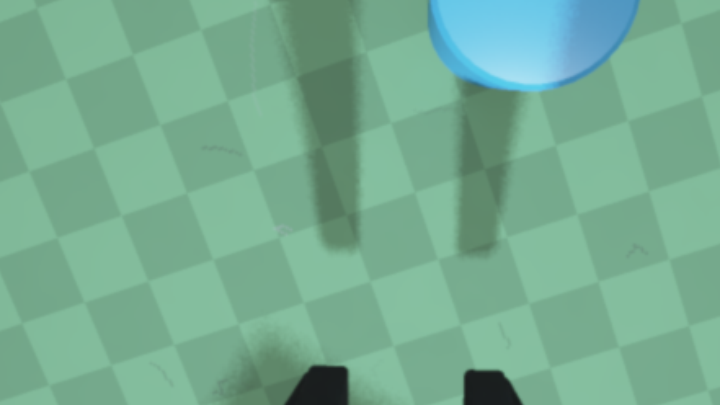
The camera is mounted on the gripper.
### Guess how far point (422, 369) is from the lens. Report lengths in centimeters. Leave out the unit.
15.1

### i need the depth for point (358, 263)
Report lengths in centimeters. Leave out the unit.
14.8

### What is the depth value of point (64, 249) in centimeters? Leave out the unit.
15.4

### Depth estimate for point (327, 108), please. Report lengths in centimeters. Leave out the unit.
14.2

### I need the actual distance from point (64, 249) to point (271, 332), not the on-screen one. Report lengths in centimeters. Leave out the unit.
5.1

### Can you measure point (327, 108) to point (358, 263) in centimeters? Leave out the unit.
3.6

